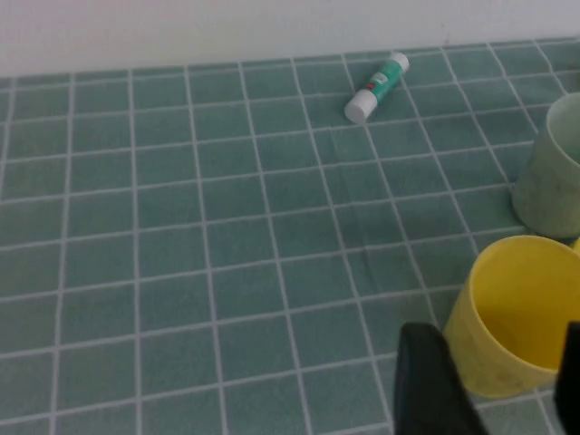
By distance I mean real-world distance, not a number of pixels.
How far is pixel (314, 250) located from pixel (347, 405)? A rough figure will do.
Close to 11 centimetres.
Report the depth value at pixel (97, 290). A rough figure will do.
That's 37 centimetres.
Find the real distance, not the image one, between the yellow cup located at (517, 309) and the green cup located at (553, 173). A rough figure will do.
About 9 centimetres apart.
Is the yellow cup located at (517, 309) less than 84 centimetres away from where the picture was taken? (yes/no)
yes
